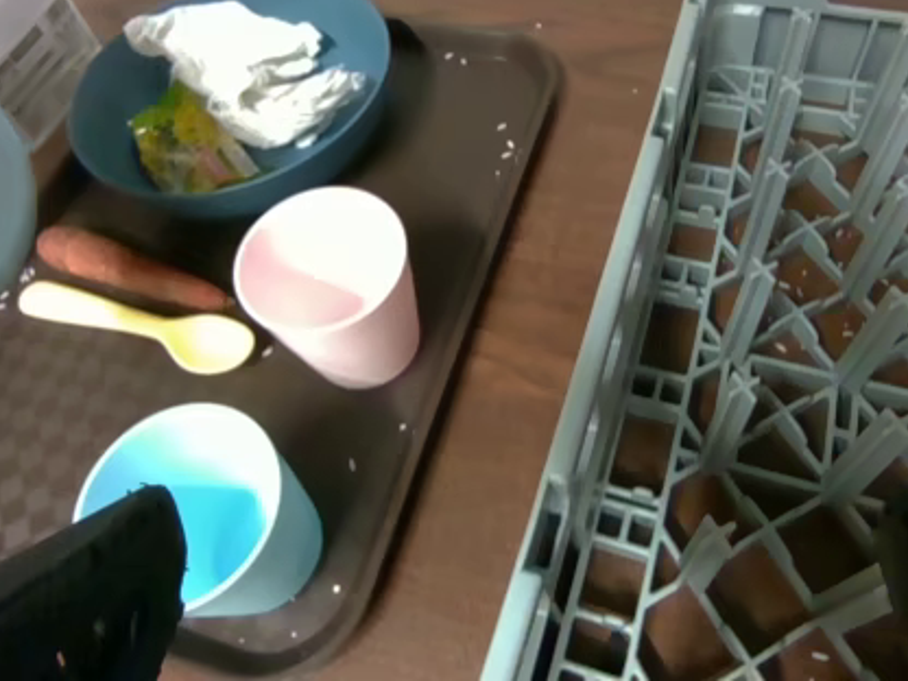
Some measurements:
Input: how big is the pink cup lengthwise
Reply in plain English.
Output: It's 9.9 cm long.
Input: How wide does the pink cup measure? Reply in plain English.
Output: It's about 7.0 cm across.
